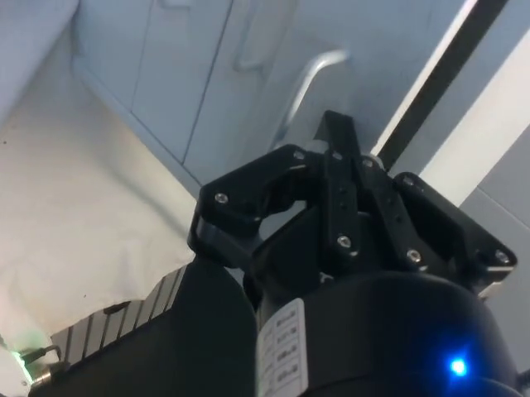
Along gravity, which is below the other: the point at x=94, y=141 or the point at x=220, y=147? The point at x=94, y=141
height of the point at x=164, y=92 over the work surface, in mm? 127 millimetres
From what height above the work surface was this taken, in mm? 389 millimetres
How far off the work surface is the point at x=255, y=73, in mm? 207 millimetres
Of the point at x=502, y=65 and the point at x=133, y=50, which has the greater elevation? The point at x=502, y=65
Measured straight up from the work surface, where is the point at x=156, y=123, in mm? 126 millimetres
